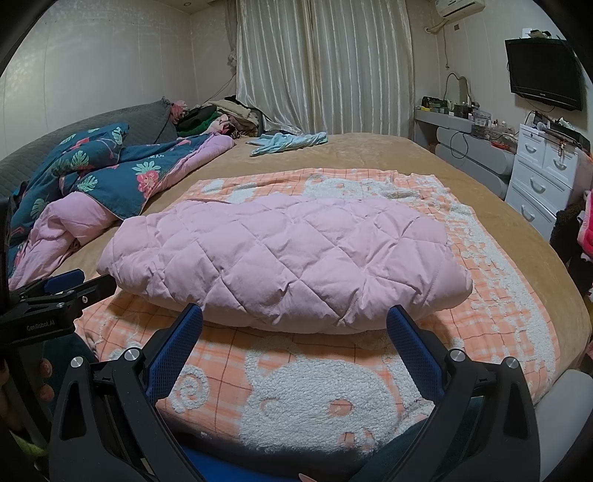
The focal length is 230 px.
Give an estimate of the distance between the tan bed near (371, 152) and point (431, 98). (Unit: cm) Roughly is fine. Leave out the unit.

217

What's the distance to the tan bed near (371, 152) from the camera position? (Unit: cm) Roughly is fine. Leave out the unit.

108

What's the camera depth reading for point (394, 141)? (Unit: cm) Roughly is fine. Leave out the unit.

137

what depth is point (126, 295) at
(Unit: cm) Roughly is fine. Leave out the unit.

37

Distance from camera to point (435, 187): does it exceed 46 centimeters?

Yep

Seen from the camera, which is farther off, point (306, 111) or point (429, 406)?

point (306, 111)

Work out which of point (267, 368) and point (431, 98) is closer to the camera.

point (267, 368)

